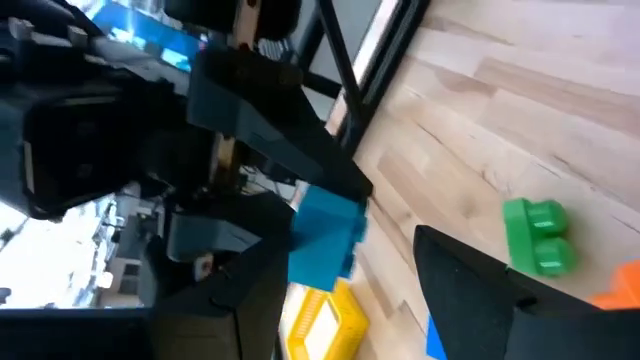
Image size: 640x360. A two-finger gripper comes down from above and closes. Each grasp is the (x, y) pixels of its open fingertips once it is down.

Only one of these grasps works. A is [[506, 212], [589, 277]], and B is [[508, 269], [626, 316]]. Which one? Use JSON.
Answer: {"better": "A", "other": "slips"}

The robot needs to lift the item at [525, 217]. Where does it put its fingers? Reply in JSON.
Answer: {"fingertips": [[504, 247], [599, 224]]}

